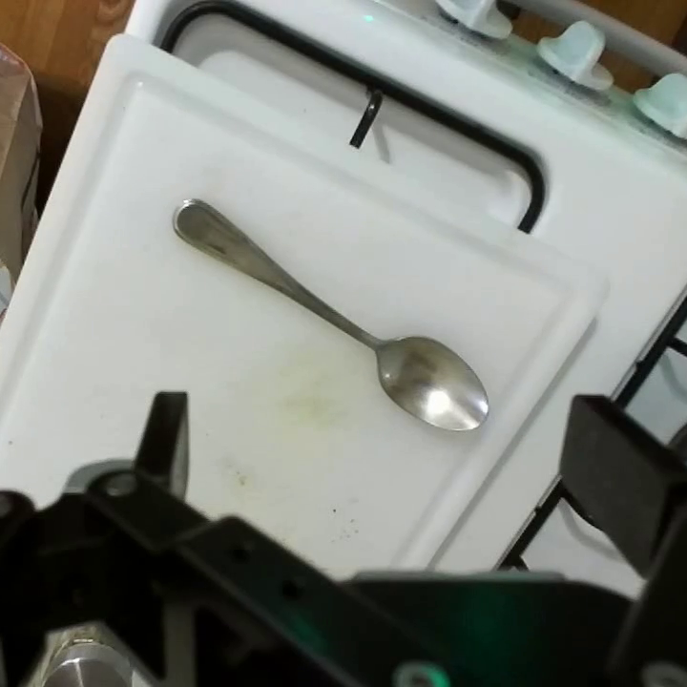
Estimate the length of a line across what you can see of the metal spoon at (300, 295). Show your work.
Actual span: about 20.4 cm
Edges: (175, 212), (485, 418)
Span in the image = sqrt((485 - 175)^2 + (418 - 212)^2) = 372 px
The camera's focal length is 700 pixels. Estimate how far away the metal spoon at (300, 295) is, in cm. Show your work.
Distance from the camera = focal length * actual span / span in the image = 700 * 20.4 / 372 = 38.4 cm
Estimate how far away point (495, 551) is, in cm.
46.4
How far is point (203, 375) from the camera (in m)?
0.39
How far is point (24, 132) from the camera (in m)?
0.70
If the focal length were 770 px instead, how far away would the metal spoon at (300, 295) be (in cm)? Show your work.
Distance from the camera = focal length * actual span / span in the image = 770 * 20.4 / 372 = 42.2 cm
